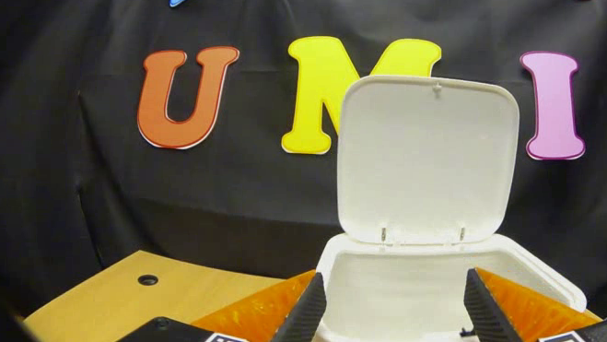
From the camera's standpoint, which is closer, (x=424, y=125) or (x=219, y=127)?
(x=424, y=125)

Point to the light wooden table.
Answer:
(119, 294)

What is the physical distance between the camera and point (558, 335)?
0.05 m

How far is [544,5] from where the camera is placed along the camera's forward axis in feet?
1.41

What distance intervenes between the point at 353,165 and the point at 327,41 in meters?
0.43

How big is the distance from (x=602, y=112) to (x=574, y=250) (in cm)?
38.3

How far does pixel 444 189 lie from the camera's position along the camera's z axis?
0.852ft

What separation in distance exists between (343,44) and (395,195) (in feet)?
1.49

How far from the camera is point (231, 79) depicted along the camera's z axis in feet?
2.08

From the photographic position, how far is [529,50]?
1.540ft

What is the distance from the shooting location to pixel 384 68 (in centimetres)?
56.6

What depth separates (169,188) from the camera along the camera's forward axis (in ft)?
2.21

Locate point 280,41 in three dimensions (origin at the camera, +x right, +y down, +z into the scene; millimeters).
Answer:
(-70, -320, 605)

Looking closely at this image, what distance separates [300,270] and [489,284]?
54.3 centimetres

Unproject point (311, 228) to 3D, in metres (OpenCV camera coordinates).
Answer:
(0.013, 0.132, 0.596)

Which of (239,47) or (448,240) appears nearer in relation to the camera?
(448,240)

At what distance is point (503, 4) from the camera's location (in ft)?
1.59
